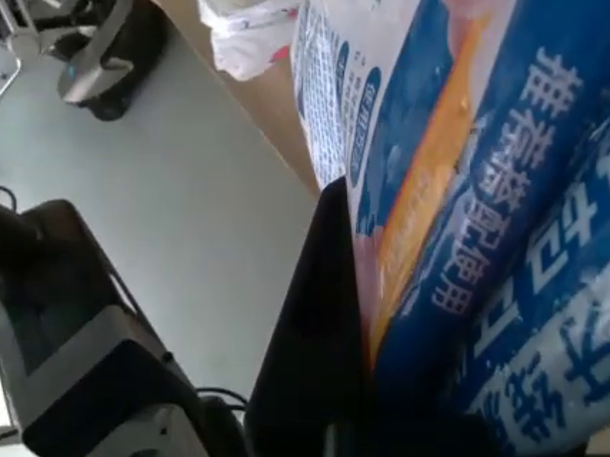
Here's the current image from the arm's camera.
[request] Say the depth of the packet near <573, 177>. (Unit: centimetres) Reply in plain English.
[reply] The camera is separated from the packet near <573, 177> by 5.0 centimetres.
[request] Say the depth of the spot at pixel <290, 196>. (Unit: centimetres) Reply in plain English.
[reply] The camera is separated from the spot at pixel <290, 196> by 148.7 centimetres.
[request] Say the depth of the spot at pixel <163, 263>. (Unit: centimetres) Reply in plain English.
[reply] The camera is separated from the spot at pixel <163, 263> by 169.5 centimetres.
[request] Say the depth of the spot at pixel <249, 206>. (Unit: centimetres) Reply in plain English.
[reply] The camera is separated from the spot at pixel <249, 206> by 157.2 centimetres.
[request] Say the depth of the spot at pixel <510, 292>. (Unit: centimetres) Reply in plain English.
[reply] The camera is separated from the spot at pixel <510, 292> by 5.7 centimetres.
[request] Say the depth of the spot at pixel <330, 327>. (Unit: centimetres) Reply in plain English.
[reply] The camera is separated from the spot at pixel <330, 327> by 8.4 centimetres.
